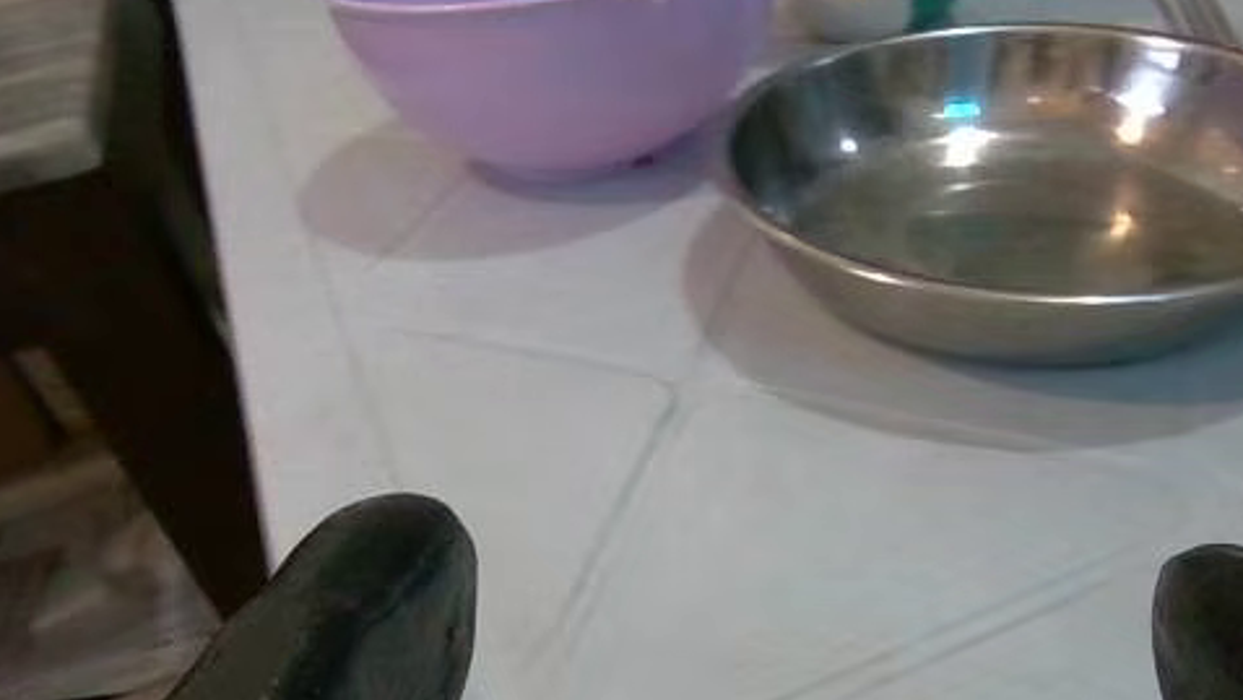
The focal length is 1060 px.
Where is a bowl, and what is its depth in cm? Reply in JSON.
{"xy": [555, 32], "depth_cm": 27.7}
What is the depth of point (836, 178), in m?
0.31
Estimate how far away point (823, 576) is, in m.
0.20
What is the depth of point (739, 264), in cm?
28.9
